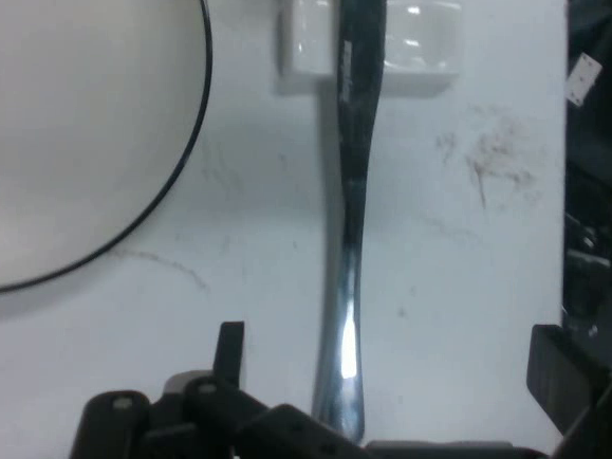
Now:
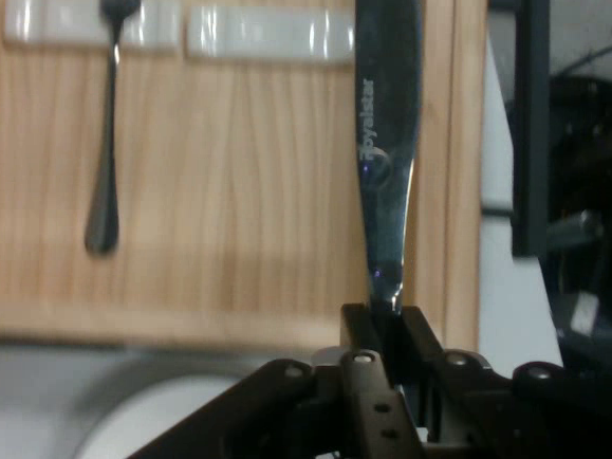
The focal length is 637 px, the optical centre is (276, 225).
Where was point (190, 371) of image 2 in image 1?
out of view
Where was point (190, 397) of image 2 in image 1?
out of view
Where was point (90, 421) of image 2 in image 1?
out of view
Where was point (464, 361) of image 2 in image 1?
on the gripper
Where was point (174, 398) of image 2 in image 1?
out of view
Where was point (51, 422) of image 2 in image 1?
out of view
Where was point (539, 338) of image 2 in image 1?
out of view
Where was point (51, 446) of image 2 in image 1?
out of view
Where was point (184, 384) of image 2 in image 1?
out of view
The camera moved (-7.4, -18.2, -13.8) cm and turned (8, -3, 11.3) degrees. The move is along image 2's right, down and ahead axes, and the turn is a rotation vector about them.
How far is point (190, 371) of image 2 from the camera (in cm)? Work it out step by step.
In image 1: out of view, so can't triangulate
Depth ≈ 40.3 cm
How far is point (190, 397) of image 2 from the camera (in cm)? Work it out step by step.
In image 1: out of view, so can't triangulate
Depth ≈ 39.4 cm
